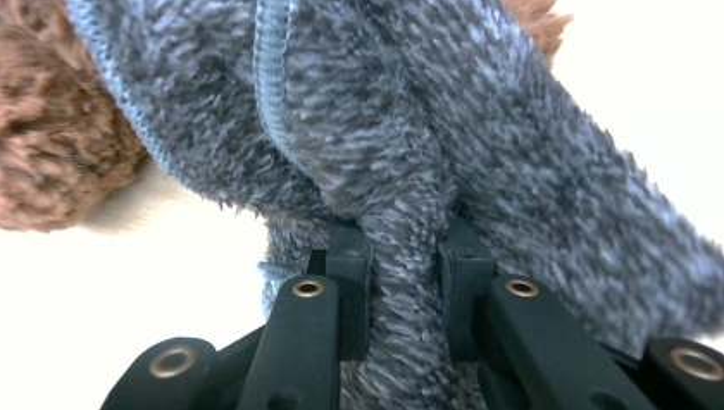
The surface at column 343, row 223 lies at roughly 3.6 in from the camera.
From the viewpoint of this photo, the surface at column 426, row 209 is 3.3 in away.
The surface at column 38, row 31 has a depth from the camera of 4.0 in.
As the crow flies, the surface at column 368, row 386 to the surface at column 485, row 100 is 2.6 in.
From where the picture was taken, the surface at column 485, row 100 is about 3.2 in away.
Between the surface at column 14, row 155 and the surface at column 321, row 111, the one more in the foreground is the surface at column 321, row 111.
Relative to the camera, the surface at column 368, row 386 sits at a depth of 3.2 in.
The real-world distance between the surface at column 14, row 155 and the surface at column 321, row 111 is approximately 3.4 in.
